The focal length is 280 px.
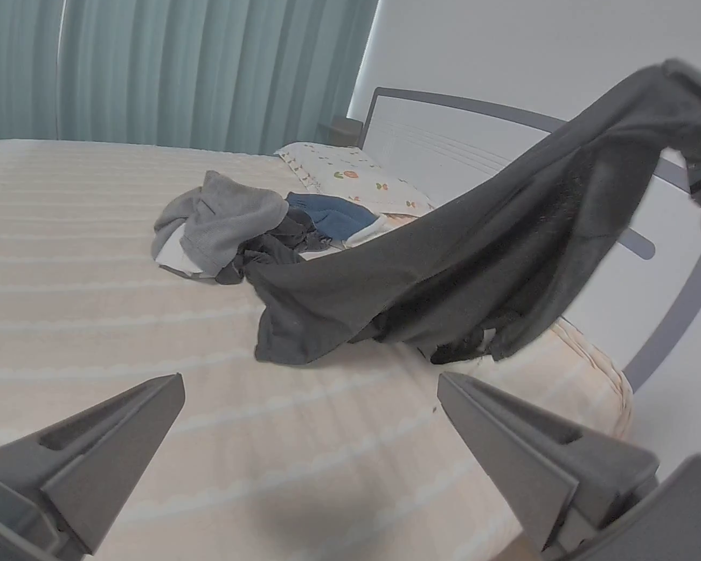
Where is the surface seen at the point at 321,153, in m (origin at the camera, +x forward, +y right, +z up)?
(1.079, -0.112, 0.526)

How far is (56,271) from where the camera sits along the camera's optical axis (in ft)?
0.948

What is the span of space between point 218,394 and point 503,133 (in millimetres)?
928

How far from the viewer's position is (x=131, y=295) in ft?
1.074

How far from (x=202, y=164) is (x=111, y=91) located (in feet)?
2.718

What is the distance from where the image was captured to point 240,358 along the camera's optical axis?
1.068 feet

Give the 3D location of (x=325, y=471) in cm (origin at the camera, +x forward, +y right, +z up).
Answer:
(25.0, -1.9, -18.9)

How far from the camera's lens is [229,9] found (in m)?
0.913

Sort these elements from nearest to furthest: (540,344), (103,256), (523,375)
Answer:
(103,256), (523,375), (540,344)

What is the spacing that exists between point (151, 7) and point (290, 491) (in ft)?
5.933

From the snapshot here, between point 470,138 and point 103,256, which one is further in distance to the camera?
point 470,138

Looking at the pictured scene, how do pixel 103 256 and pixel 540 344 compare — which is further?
pixel 540 344

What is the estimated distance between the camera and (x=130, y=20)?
720mm

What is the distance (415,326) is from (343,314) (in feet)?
0.261

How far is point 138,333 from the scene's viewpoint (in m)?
0.289

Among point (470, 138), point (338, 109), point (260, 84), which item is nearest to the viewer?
point (470, 138)

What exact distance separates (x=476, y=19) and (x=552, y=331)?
3.387 feet

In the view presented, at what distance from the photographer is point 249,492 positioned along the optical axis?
0.210 metres

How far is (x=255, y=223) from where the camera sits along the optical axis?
1.436 feet

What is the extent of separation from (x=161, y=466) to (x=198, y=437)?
0.045 m

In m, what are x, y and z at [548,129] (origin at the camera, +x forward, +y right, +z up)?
(0.600, 0.539, 0.374)

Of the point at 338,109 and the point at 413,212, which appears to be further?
the point at 338,109

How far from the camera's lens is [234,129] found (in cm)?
132.7
